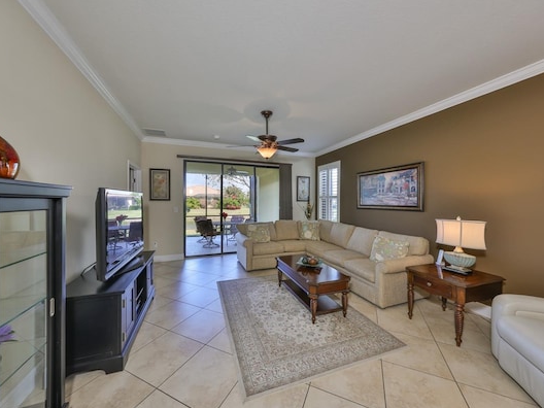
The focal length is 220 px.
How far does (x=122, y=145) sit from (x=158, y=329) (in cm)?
276

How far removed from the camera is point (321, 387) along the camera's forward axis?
1664mm

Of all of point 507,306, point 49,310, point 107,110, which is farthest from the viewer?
point 107,110

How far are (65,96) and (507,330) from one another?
417 cm

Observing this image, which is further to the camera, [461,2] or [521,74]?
[521,74]

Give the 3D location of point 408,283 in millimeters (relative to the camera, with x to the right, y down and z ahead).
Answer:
(1608, 938, 2640)

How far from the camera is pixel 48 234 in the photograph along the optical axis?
3.87 ft

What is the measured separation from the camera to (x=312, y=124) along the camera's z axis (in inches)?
154

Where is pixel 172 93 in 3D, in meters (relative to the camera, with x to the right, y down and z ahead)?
(-1.29, -1.44, 2.81)

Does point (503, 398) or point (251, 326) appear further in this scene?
point (251, 326)

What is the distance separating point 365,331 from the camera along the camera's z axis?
234 cm

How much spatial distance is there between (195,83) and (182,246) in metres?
3.65

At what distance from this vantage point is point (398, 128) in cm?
377

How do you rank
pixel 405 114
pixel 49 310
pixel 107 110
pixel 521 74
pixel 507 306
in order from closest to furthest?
pixel 49 310 → pixel 507 306 → pixel 521 74 → pixel 107 110 → pixel 405 114

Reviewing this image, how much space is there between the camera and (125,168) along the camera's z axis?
3592 mm

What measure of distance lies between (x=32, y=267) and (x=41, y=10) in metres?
1.82

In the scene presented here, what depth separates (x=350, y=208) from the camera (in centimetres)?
493

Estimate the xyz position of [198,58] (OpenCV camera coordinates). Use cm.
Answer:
(-72, -142, 211)

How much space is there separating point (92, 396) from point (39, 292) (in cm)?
97

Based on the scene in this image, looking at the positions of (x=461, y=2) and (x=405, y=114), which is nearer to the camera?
(x=461, y=2)

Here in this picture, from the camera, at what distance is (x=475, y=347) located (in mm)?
2110

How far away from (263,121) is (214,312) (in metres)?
2.97

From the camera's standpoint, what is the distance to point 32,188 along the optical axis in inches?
39.0
